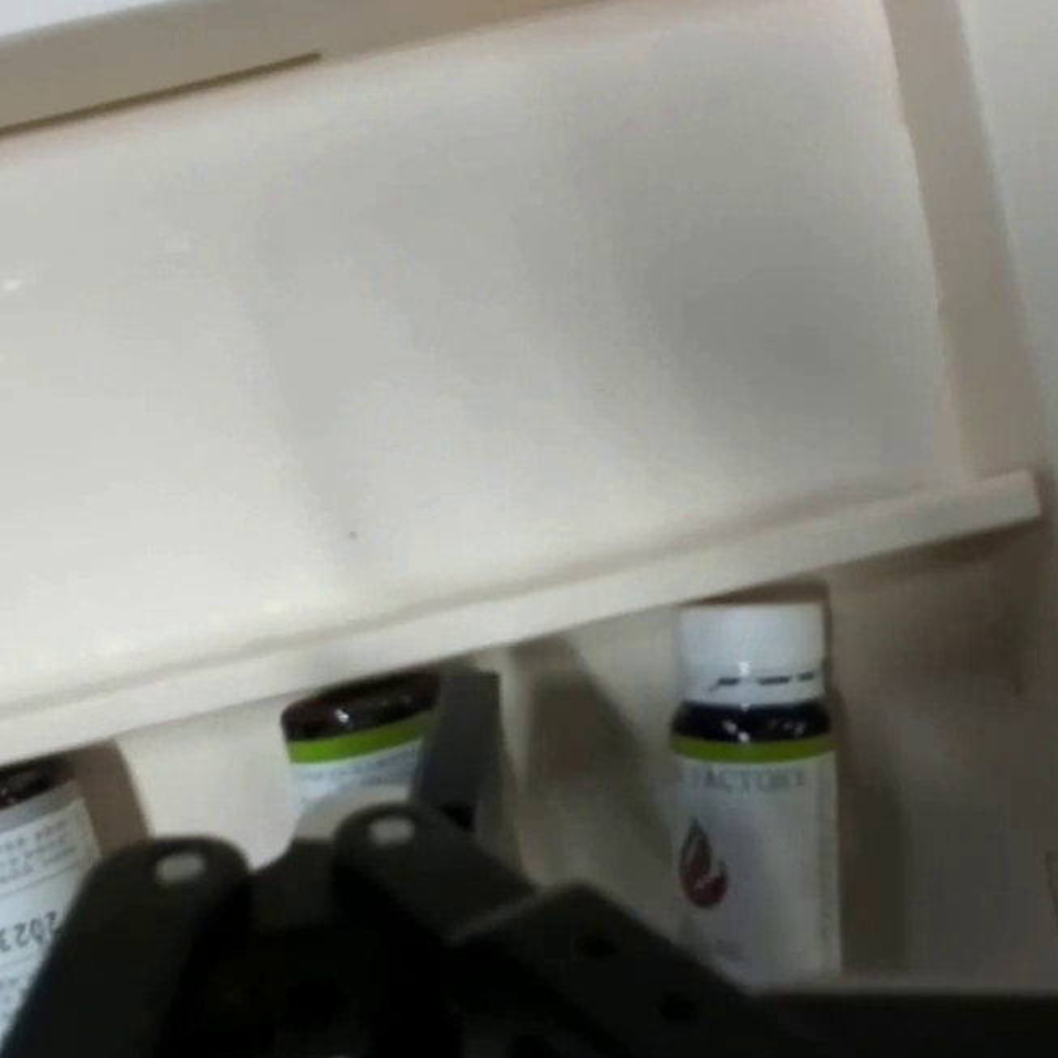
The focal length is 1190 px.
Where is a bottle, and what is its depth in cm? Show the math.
Pixel: (759, 844)
Edges: (676, 795), (837, 792)
Span in the image = √((837 - 676)² + (795 - 792)²) = 161 px
True span ≈ 2.4 cm
Depth = focal length · true span / span in the image = 1190 · 2.4 / 161 = 17.7 cm
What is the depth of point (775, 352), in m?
0.183
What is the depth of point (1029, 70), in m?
0.165
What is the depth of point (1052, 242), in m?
0.166
